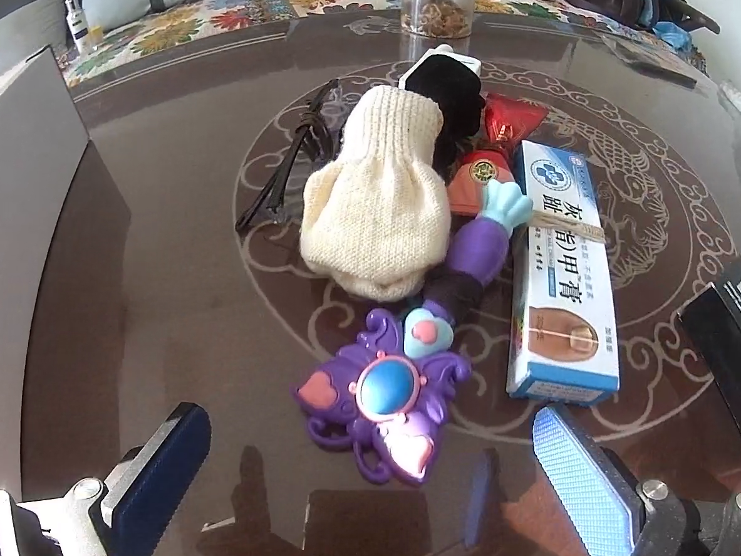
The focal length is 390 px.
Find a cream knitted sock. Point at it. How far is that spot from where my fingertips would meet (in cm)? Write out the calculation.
Where the fingertips would meet: at (369, 395), depth ~ 13.1 cm
Cream knitted sock: at (377, 221), depth ~ 13.6 cm
Forward = object depth - fingertip depth = 13.6 - 13.1 = 0.5 cm
Right of the fingertips ~ 0.3 cm
Down from the fingertips ~ -6.1 cm
Distance = sqrt(forward**2 + right**2 + down**2) = sqrt(0.5**2 + 0.3**2 + (-6.1)**2) = 6.1 cm
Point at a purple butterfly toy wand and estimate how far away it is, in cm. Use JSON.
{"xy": [380, 399], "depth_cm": 12.1}
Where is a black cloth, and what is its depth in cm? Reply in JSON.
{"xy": [440, 77], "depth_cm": 20.2}
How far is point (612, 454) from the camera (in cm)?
7.6
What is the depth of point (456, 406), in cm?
14.1
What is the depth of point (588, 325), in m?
0.133
